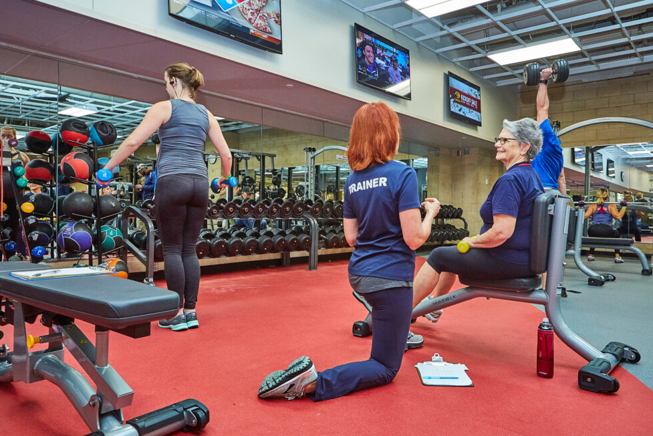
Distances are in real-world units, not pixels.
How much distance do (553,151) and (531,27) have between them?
4.27 metres

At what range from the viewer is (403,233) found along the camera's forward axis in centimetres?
157

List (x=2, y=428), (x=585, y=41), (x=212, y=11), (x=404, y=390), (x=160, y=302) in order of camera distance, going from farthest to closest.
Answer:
(x=585, y=41)
(x=212, y=11)
(x=404, y=390)
(x=2, y=428)
(x=160, y=302)

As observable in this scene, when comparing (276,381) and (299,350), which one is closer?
(276,381)

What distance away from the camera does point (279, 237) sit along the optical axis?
5.37 m

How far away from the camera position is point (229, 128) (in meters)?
6.16

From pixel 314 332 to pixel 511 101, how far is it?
8776mm

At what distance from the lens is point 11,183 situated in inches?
104

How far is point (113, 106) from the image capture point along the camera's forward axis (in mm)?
5086

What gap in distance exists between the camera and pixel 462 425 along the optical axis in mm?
1436

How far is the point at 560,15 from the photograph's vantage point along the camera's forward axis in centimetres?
638

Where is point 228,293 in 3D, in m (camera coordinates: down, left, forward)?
(0.64, 0.84, 3.76)

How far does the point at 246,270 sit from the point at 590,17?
5.70m

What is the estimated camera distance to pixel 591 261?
23.2 ft

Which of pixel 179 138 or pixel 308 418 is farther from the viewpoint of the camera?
pixel 179 138

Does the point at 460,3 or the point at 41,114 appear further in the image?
the point at 460,3

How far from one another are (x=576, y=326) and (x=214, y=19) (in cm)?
386

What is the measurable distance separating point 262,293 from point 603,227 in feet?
18.4

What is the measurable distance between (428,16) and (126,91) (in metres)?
3.84

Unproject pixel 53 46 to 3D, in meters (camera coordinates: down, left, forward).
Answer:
(-1.57, 2.50, 4.03)

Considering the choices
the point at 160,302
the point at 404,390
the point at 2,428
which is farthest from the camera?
the point at 404,390

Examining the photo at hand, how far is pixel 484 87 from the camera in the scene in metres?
8.75

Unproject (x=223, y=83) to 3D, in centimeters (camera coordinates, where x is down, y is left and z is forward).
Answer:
(-158, 121, 516)
